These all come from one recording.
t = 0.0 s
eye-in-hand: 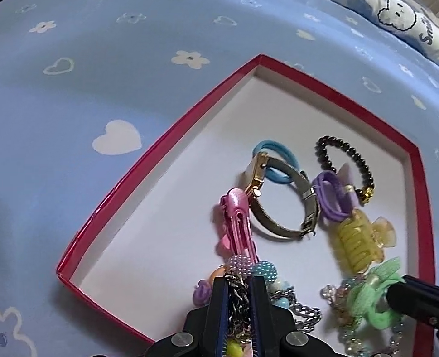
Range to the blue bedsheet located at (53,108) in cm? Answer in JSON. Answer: {"value_cm": 21.0}
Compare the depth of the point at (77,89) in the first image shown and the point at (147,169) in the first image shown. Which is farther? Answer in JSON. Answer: {"value": "point at (77,89) in the first image shown"}
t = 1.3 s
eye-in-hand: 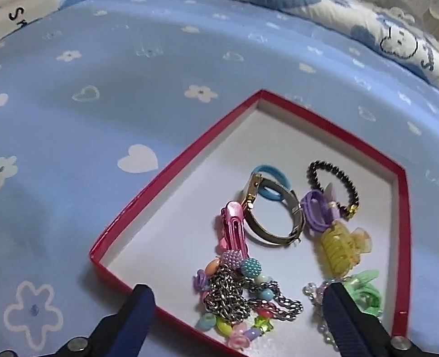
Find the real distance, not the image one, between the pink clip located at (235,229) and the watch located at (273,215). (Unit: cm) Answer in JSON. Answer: {"value_cm": 4.7}
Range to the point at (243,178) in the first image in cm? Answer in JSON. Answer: {"value_cm": 20.1}
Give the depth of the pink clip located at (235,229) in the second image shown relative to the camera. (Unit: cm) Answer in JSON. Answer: {"value_cm": 20.4}
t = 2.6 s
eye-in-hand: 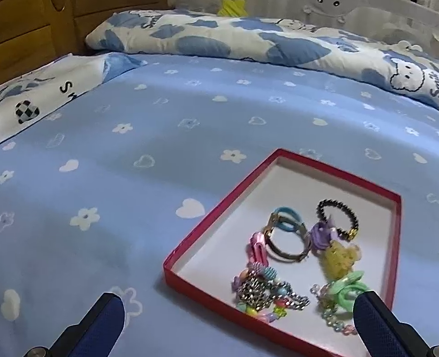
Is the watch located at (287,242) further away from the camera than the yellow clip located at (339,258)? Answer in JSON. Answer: {"value": true}
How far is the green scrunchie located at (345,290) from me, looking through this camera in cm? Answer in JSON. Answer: {"value_cm": 23.2}
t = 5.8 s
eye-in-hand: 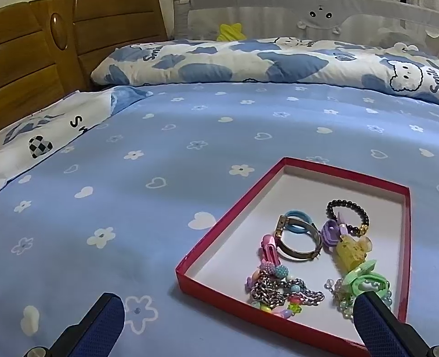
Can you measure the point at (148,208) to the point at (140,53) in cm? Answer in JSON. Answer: {"value_cm": 112.8}
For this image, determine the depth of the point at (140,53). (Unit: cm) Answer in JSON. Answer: {"value_cm": 125.9}
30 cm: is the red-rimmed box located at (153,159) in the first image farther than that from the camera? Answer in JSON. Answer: {"value": false}
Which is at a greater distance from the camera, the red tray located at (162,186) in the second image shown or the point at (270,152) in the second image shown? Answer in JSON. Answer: {"value": "point at (270,152) in the second image shown"}
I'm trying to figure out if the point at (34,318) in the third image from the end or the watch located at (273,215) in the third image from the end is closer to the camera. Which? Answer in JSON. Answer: {"value": "point at (34,318) in the third image from the end"}
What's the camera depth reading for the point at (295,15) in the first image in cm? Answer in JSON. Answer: {"value_cm": 50.1}
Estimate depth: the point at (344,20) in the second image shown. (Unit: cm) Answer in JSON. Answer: {"value_cm": 79.5}
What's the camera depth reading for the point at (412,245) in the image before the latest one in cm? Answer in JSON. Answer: {"value_cm": 31.2}
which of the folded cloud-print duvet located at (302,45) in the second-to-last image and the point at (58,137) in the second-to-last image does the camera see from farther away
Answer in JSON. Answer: {"value": "folded cloud-print duvet located at (302,45) in the second-to-last image"}
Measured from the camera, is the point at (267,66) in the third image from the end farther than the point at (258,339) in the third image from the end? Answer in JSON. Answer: {"value": true}
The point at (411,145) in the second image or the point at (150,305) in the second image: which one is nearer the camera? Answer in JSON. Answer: {"value": "point at (150,305) in the second image"}
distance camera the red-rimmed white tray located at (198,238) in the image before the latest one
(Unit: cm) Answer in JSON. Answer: {"value_cm": 29.5}
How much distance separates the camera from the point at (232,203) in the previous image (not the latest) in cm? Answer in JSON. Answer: {"value_cm": 34.9}
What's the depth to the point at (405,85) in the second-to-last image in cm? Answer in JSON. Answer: {"value_cm": 88.1}
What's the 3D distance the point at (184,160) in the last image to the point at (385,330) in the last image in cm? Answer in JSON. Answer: {"value_cm": 49.6}
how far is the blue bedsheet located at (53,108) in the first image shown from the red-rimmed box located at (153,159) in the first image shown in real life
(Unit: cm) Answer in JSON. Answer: {"value_cm": 12.5}
